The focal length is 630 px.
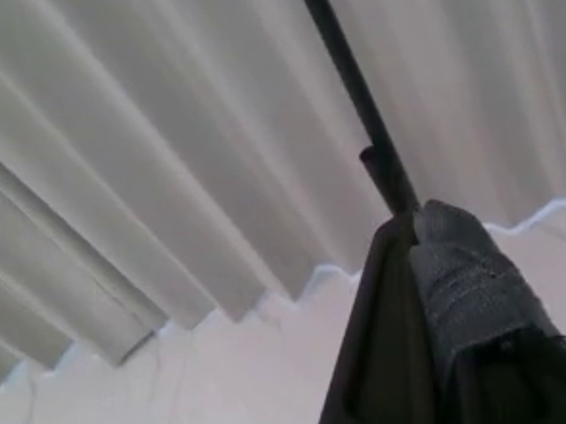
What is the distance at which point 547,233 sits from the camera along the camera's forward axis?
1.414 meters

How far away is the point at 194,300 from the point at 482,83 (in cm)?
96.2

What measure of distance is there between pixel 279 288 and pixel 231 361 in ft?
0.741

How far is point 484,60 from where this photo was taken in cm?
121.4

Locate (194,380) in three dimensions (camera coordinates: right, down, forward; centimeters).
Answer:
(-22.3, 44.3, 165.2)

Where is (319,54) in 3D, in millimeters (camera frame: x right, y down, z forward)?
(75, -302, 1220)

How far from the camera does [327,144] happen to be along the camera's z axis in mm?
1413

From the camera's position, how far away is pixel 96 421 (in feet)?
5.671

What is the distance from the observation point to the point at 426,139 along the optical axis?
4.489 feet

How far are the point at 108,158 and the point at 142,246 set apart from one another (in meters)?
0.282

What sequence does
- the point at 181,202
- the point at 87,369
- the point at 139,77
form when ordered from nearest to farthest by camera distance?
the point at 139,77 → the point at 181,202 → the point at 87,369

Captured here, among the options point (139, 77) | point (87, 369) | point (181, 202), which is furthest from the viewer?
point (87, 369)

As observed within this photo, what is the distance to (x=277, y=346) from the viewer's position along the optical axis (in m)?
1.593

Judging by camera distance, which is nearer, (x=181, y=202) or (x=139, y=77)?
(x=139, y=77)

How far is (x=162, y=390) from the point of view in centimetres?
168.4

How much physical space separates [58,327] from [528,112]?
134.9 centimetres

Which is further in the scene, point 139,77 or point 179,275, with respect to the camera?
point 179,275

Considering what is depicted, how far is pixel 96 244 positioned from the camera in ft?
5.249

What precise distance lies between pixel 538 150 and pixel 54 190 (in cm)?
110.0

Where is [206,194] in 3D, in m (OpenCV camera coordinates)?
(-0.166, -0.037, 1.457)

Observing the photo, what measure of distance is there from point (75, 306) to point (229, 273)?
0.444 meters

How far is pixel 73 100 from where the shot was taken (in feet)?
4.402
